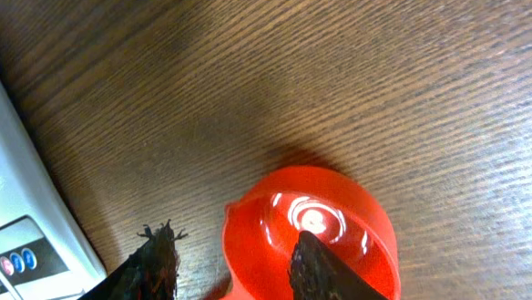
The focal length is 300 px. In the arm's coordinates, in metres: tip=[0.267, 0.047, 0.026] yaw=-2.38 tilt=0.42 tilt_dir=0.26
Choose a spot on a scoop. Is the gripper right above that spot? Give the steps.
Scoop: pixel (257, 250)
Spot straight below the gripper: (264, 204)
Error right in the image ≈ -0.002 m
Error up in the image ≈ -0.019 m
Image right, in the arm's axes = (cos(yaw), sin(yaw)) = (cos(-2.38), sin(-2.38)) = (-0.724, -0.690)
Image up, in the arm's axes = (-sin(yaw), cos(yaw)) = (0.690, -0.724)
Move = error right * image right + error up * image up = -0.002 * (-0.724, -0.690) + (-0.019) * (0.690, -0.724) = (-0.012, 0.015) m
Goal = tip + move = (0.267, 0.047) + (-0.012, 0.015) = (0.255, 0.062) m
Distance to move = sqrt((-0.012)^2 + 0.015^2) = 0.019 m
Lined up (within 0.02 m)? 0.019 < 0.02, so yes
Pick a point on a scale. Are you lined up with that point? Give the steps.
Scale: pixel (23, 257)
Spot straight below the gripper: (264, 204)
Error right in the image ≈ -0.146 m
Error up in the image ≈ -0.057 m
Image right, in the arm's axes = (cos(yaw), sin(yaw)) = (cos(-2.38), sin(-2.38)) = (-0.724, -0.690)
Image up, in the arm's axes = (-sin(yaw), cos(yaw)) = (0.690, -0.724)
Move = error right * image right + error up * image up = -0.146 * (-0.724, -0.690) + (-0.057) * (0.690, -0.724) = (0.066, 0.142) m
Goal = tip + move = (0.267, 0.047) + (0.066, 0.142) = (0.333, 0.189) m
Distance to move = sqrt(0.066^2 + 0.142^2) = 0.157 m
Lined up (within 0.02 m)? 0.157 >= 0.02, so no
